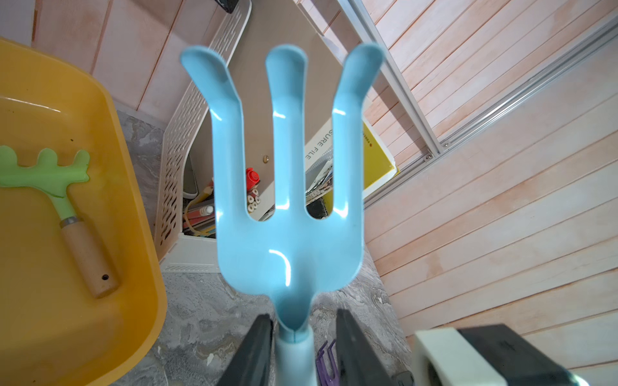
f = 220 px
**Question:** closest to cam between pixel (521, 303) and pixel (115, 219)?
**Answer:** pixel (115, 219)

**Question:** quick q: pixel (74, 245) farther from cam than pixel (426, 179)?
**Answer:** no

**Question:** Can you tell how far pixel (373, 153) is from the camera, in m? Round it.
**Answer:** 0.38m

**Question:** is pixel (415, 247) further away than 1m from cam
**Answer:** no

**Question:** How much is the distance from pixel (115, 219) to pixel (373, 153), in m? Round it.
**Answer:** 0.38m

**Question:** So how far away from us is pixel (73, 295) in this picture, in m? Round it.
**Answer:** 0.21m

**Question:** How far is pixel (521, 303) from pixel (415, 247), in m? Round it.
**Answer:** 0.27m

